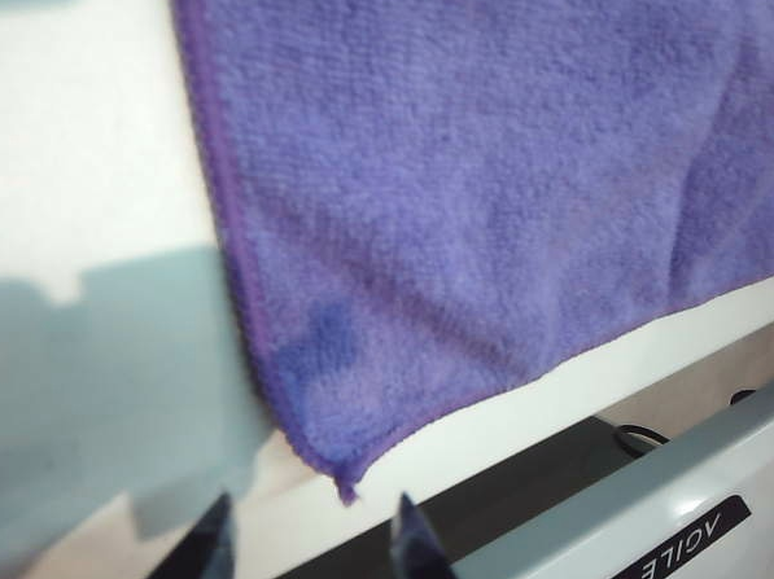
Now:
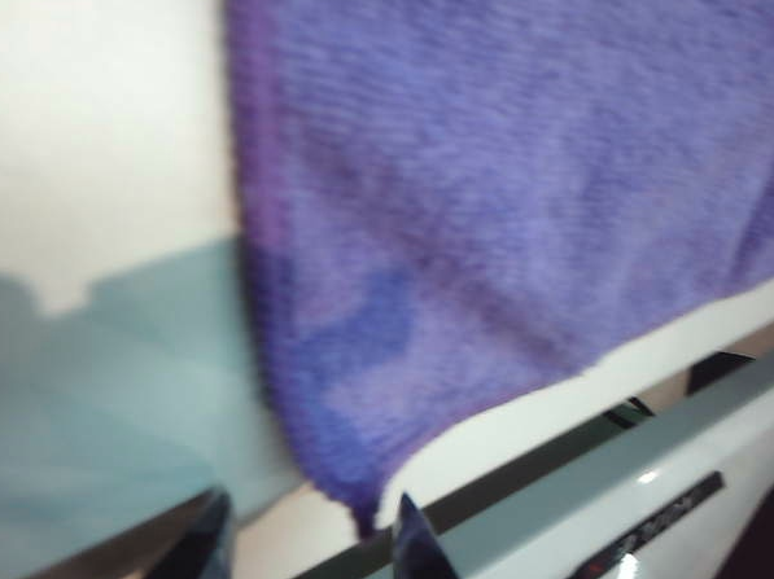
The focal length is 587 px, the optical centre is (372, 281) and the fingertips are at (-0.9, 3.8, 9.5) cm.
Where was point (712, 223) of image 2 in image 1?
[633, 244]
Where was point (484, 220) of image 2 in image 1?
[404, 246]
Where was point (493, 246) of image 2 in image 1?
[417, 265]
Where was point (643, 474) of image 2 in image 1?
[656, 500]
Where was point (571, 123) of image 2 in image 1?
[467, 172]
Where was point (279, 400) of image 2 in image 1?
[268, 391]
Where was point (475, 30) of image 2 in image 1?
[374, 114]
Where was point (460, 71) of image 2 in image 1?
[367, 142]
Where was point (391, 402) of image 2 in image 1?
[364, 400]
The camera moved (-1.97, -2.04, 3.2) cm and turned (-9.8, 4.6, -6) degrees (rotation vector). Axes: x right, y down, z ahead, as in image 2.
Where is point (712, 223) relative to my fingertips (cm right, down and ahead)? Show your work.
Match in image 1: (633, 244)
Lens distortion: small
With the camera's turn undone = (633, 244) rotated by (9.8, -4.6, 6) degrees = (591, 169)
Parallax in x = 591 − 712 = -121 px
Pixels from centre = 591 − 372 = 219 px
Depth = (focal length × move right − pixels from centre × move ahead) ÷ parallax = (587 × (-1.97) − 219 × 3.2) ÷ (-121) = (-1156.39 − 700.8) ÷ (-121) = -1857.19 ÷ (-121) = 15.3 cm
Right of the camera = (x − centre x) × depth ÷ focal length = (712 − 372) × 15.3 ÷ 587 = 8.9 cm
Down from the camera = (y − centre y) × depth ÷ focal length = (223 − 281) × 15.3 ÷ 587 = -1.5 cm
From the fingertips = (right, down, depth) − fingertips = (8.9, -1.5, 15.3) − (-0.9, 3.8, 9.5) = (9.8, -5.3, 5.8) cm
Between the fingers? no
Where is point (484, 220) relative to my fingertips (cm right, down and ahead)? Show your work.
Match in image 1: (404, 246)
Lens distortion: small
With the camera's turn undone = (404, 246) rotated by (9.8, -4.6, 6) degrees = (366, 145)
Parallax in x = 366 − 484 = -118 px
Pixels from centre = 366 − 372 = -6 px
Depth = (focal length × move right − pixels from centre × move ahead) ÷ parallax = (587 × (-1.97) − (-6) × 3.2) ÷ (-118) = (-1156.39 − (-19.2)) ÷ (-118) = -1137.19 ÷ (-118) = 9.6 cm
Right of the camera = (x − centre x) × depth ÷ focal length = (484 − 372) × 9.6 ÷ 587 = 1.8 cm
Down from the camera = (y − centre y) × depth ÷ focal length = (220 − 281) × 9.6 ÷ 587 = -1.0 cm
From the fingertips = (right, down, depth) − fingertips = (1.8, -1.0, 9.6) − (-0.9, 3.8, 9.5) = (2.7, -4.8, 0.1) cm
Between the fingers? no
